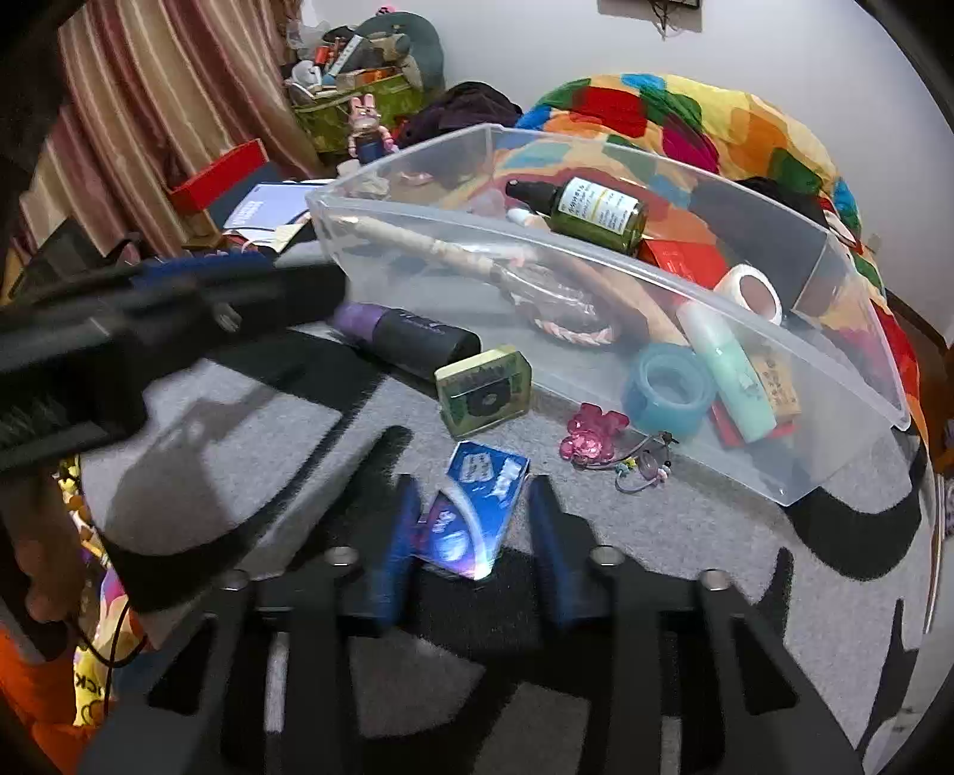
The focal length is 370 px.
- Picture a shutter sliding down over the image from the top. Which gets covered first: the green bottle @ <597, 212> or the blue packet @ <477, 507>? Answer in JSON.
- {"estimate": "the green bottle"}
- A laser rangefinder at the camera fires one pulse that strikes both the blue packet @ <477, 507> and the green bottle @ <597, 212>. Does the reflection off the blue packet @ <477, 507> come back earlier? Answer in JSON.
- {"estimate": "yes"}
